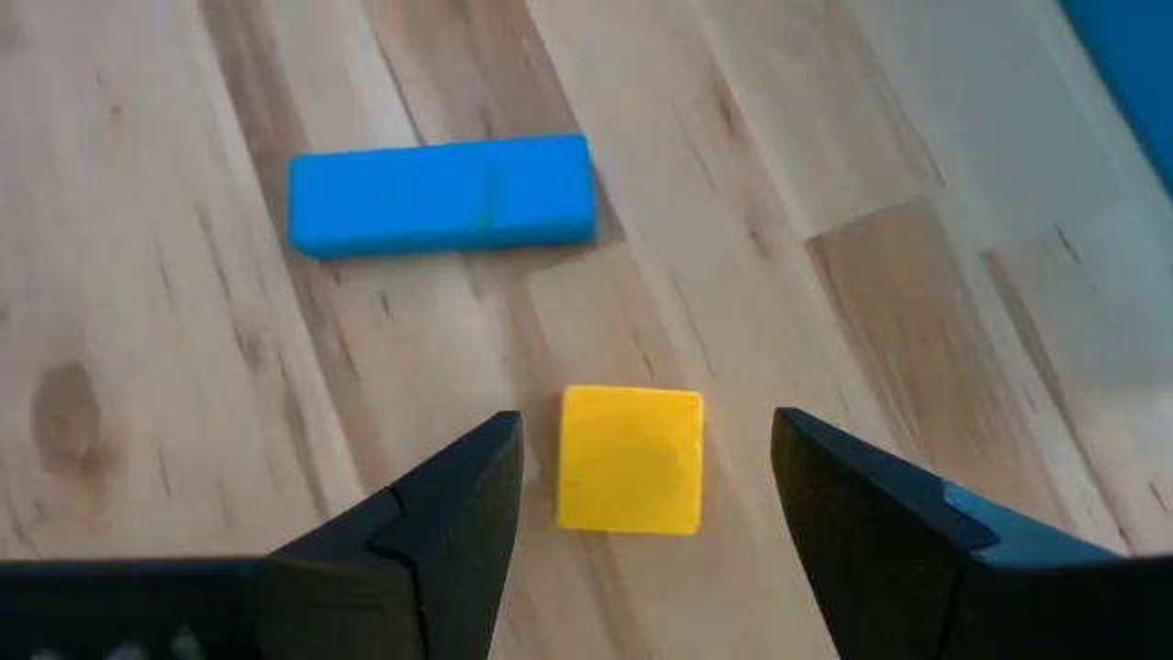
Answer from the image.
If the yellow cube seen at <627, 461> were exchanged with the blue bar, would the yellow cube seen at <627, 461> have to travel leftward in the camera's view?
yes
Which side of the yellow cube seen at <627, 461>, left or right in the camera view, faces away from the blue bar?
right
